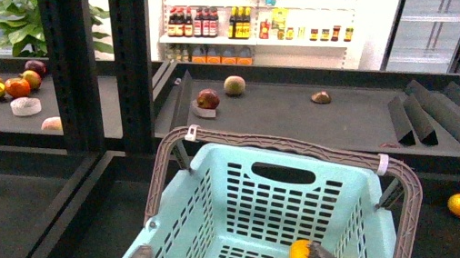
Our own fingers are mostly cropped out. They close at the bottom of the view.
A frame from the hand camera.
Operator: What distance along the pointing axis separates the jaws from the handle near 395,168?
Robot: 9.6 in
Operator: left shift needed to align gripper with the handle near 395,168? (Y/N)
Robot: N
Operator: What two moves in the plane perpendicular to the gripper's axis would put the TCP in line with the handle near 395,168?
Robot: right 7.9 in / down 4.1 in
